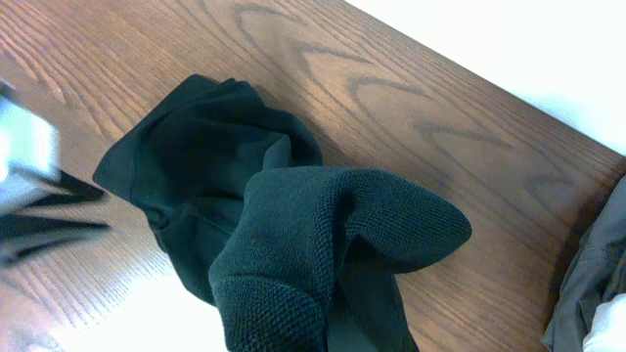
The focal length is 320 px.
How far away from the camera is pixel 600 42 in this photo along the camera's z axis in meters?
0.289

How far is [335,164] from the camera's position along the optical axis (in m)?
0.380

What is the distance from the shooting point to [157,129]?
375 millimetres

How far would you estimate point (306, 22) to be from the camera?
43.9 cm

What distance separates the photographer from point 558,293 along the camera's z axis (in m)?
0.329

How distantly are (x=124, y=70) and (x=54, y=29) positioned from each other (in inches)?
5.40

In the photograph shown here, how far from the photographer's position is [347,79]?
1.350 feet

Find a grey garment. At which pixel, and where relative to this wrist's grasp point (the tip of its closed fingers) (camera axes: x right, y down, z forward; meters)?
(587, 284), offset (0.247, 0.063, 0.185)

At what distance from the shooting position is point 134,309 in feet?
1.130

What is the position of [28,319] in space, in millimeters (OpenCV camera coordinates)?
(-309, 159, 347)

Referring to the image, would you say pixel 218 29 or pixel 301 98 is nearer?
pixel 301 98

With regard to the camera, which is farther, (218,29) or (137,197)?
(218,29)

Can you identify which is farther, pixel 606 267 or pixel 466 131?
pixel 466 131

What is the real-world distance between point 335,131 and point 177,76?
226mm

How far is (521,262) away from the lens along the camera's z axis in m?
0.340

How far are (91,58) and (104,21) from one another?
6.3cm

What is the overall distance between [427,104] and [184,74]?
32.1 cm

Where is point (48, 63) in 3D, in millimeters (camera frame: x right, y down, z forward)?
(-366, -156, 439)
